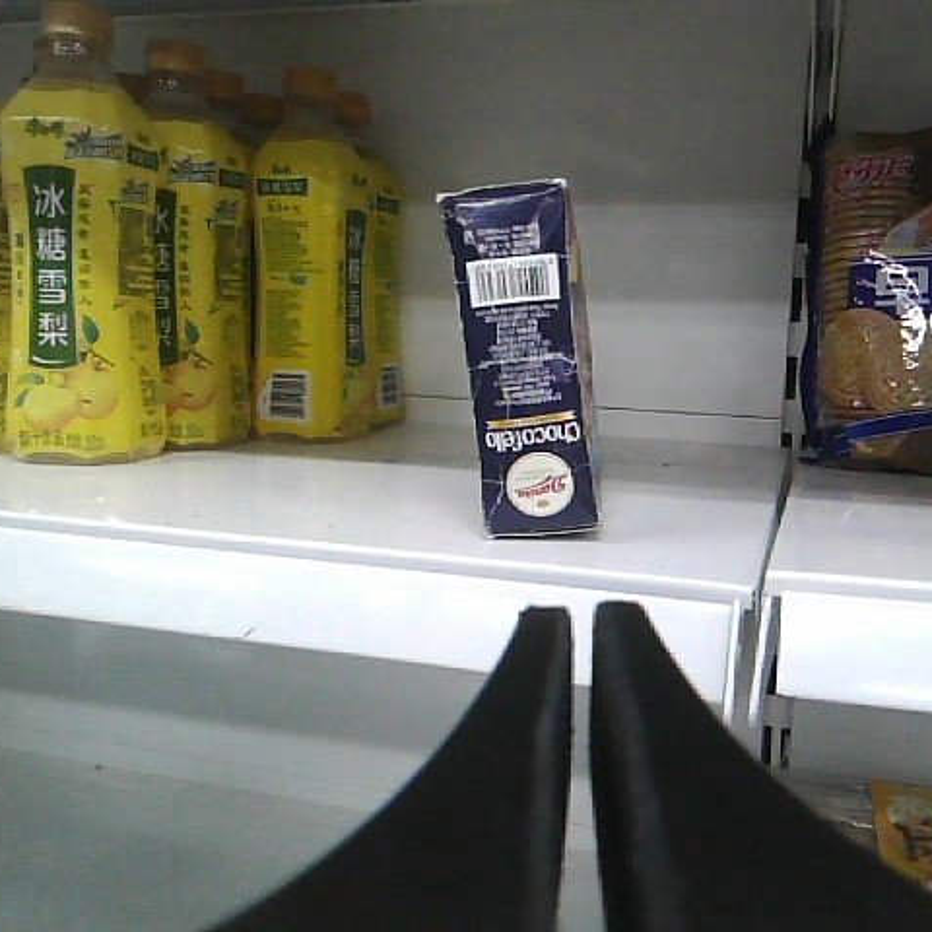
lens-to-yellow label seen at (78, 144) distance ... 43.6 centimetres.
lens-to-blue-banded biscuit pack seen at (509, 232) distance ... 32.0 centimetres.
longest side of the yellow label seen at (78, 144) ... 17.0 centimetres.
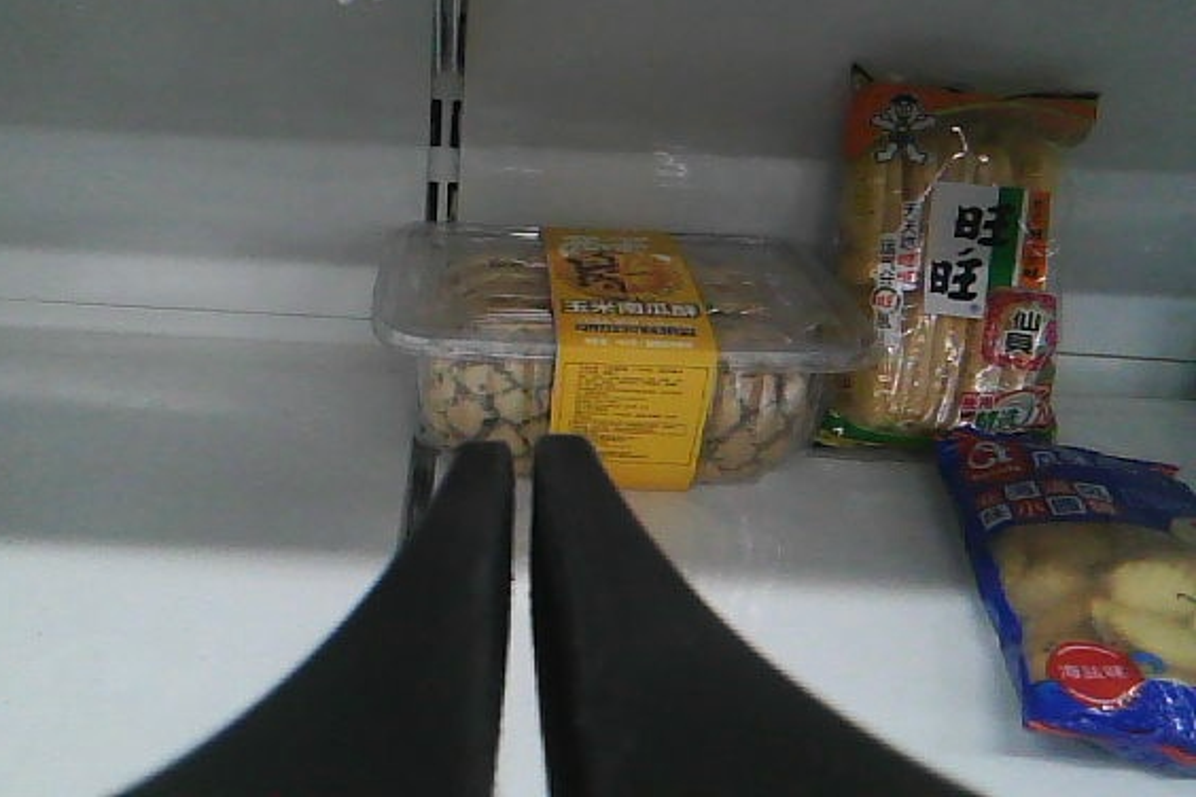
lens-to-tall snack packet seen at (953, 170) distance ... 55.3 centimetres.
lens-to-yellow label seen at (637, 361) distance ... 47.1 centimetres.
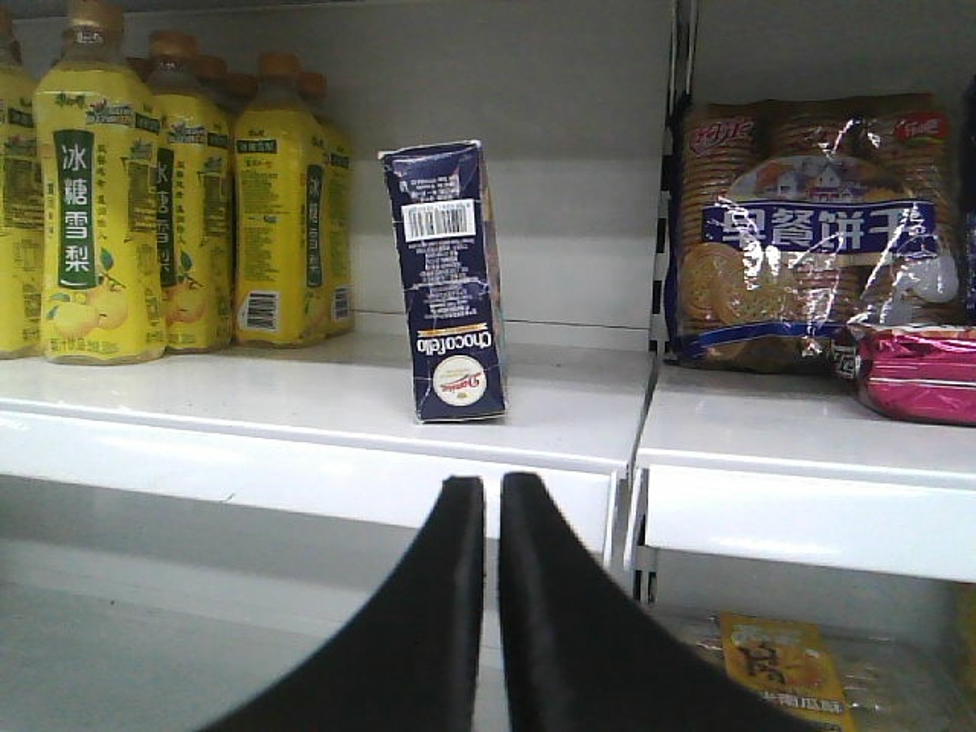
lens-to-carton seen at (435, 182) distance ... 32.0 centimetres.
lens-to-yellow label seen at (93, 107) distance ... 43.6 centimetres.
